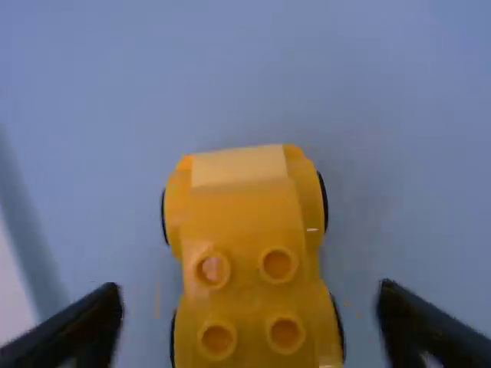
<question>Across and up/down, how far is the yellow taxi near <241, 223> from where the TCP is pointing?
1) left 0.2 cm and up 2.5 cm
2) left 0.2 cm and down 2.5 cm</question>
<answer>1</answer>
